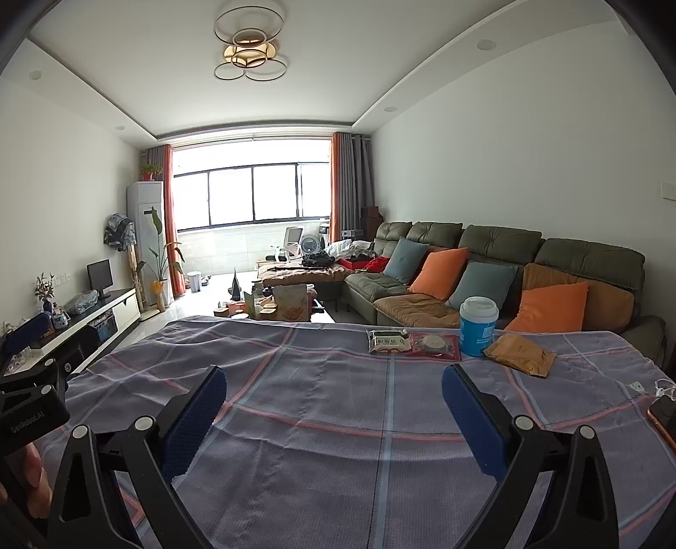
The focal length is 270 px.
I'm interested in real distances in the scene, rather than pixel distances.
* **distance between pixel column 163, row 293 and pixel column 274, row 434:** 338.4 cm.
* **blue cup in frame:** 1.
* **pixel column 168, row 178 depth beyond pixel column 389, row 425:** 282.5 cm.
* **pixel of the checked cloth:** column 319, row 426
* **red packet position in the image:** column 435, row 344
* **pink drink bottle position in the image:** Pink drink bottle not visible.
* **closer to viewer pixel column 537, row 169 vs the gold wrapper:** The gold wrapper.
